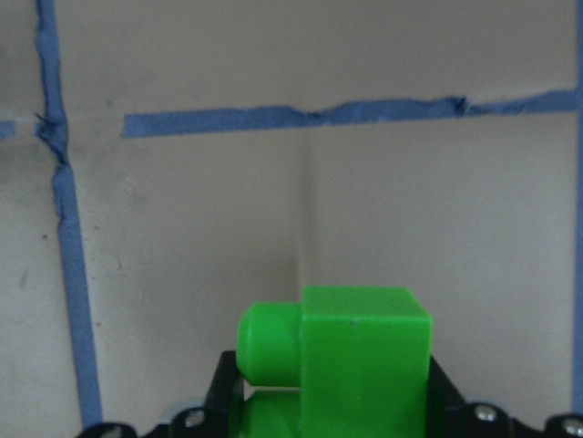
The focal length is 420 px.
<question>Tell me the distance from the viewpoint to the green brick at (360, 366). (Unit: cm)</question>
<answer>Around 13.0 cm</answer>
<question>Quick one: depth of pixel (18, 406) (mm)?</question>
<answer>Around 197 mm</answer>
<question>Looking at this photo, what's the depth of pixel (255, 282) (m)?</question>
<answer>Around 0.196 m</answer>
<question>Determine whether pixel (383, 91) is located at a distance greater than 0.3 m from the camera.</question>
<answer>No</answer>
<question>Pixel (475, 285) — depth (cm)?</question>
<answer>Around 20.2 cm</answer>
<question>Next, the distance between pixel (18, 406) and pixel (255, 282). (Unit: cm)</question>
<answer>Around 12.5 cm</answer>
